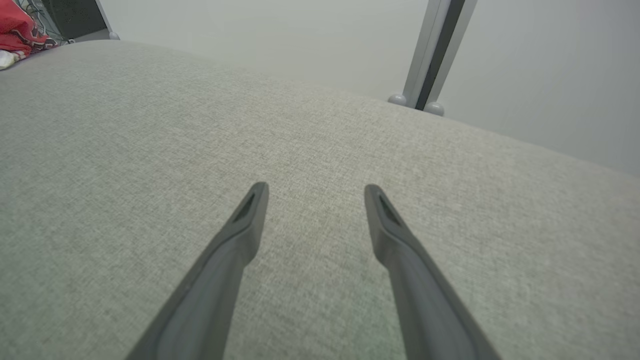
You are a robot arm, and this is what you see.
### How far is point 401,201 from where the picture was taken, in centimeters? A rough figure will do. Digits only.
14

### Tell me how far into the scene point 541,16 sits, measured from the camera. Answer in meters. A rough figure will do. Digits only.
0.35

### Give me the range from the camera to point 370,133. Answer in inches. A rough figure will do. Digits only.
8

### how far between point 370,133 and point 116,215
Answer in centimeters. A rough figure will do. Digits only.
18

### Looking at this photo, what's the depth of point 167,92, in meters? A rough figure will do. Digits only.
0.23

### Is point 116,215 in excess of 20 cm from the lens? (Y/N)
N

